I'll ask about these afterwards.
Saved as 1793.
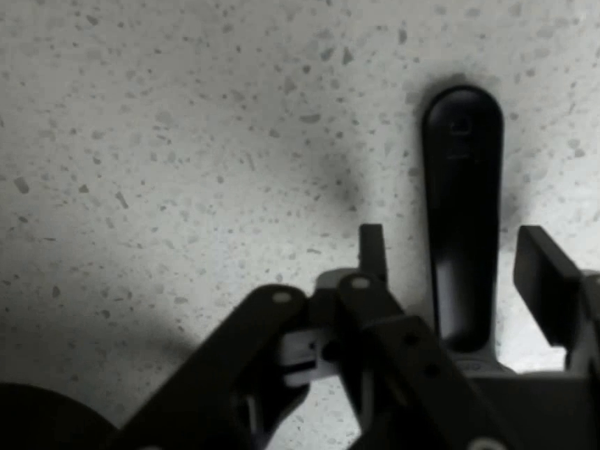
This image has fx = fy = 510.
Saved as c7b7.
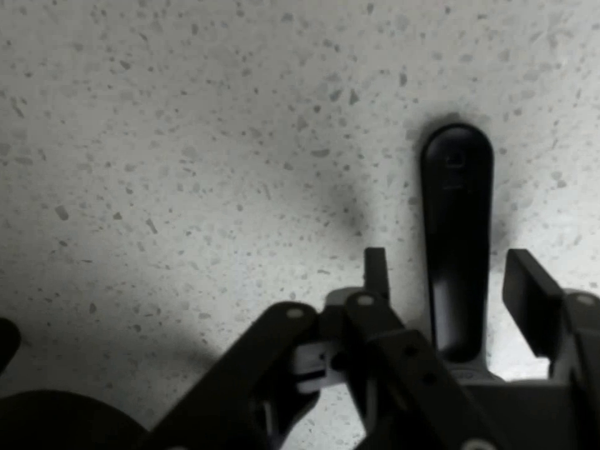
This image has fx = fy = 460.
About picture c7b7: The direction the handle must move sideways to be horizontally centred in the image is left.
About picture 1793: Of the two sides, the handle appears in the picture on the right.
